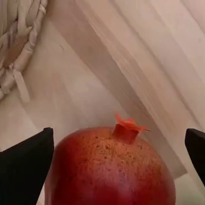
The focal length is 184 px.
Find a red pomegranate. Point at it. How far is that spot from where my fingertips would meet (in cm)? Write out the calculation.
Where the fingertips would meet: pixel (122, 134), depth: about 10.9 cm
Red pomegranate: pixel (112, 167), depth: about 8.8 cm
Forward = object depth - fingertip depth = 8.8 - 10.9 = -2.1 cm
Right of the fingertips: about -0.7 cm
Down from the fingertips: about 1.2 cm
Total distance = sqrt(forward^2 + right^2 + down^2) = sqrt((-2.1)^2 + (-0.7)^2 + 1.2^2) = 2.5 cm
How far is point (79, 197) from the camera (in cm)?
8.5
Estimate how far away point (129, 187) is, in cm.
8.6
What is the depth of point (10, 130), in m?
0.174
